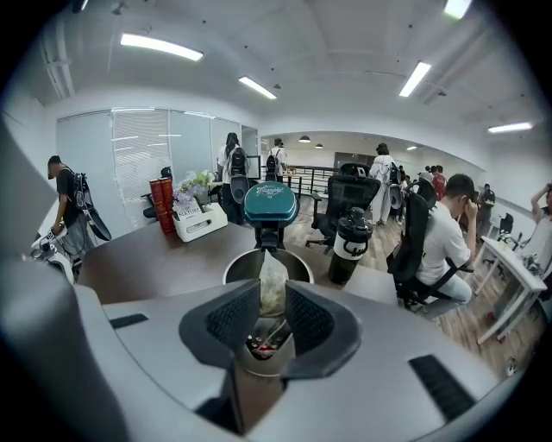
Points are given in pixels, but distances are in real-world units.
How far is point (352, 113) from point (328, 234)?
3.642 m

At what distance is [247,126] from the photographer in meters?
3.753

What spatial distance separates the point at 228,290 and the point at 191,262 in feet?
1.428

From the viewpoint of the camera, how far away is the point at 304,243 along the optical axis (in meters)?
1.846

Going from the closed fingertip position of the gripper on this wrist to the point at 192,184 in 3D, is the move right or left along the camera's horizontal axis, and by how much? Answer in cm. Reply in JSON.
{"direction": "left", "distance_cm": 34.3}

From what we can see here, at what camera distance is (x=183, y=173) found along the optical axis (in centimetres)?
253.6

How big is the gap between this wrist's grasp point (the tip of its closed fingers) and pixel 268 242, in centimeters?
6.9

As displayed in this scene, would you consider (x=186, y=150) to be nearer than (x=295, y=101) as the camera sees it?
Yes

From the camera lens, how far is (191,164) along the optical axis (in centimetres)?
266.1

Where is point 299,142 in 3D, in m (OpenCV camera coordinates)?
(0.931, -2.774, 4.356)

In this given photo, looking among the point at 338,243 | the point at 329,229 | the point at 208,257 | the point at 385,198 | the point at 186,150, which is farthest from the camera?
the point at 186,150

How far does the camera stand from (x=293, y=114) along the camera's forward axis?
132.87 inches

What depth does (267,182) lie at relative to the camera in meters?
0.215

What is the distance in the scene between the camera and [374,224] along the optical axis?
237.4 centimetres

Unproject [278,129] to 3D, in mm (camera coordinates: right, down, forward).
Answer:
(125, -2901, 3799)

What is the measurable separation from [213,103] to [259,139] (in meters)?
2.022

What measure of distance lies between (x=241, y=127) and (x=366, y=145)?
4059mm

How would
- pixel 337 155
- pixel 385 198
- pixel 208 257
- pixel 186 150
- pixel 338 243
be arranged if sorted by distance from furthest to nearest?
pixel 337 155 > pixel 186 150 > pixel 385 198 > pixel 208 257 > pixel 338 243

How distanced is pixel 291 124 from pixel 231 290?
4.598 meters

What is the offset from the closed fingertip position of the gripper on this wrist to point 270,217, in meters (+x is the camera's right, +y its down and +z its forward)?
(0.001, -0.054, 0.078)

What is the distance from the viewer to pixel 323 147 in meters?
4.049

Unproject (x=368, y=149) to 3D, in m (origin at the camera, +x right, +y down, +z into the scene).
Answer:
(3.018, -2.170, 3.364)

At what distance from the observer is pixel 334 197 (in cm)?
114.9

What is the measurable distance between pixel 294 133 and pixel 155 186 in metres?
4.288

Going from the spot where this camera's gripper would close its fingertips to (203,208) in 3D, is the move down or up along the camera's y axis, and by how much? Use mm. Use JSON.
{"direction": "up", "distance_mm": 101}

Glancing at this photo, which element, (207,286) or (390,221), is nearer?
(207,286)
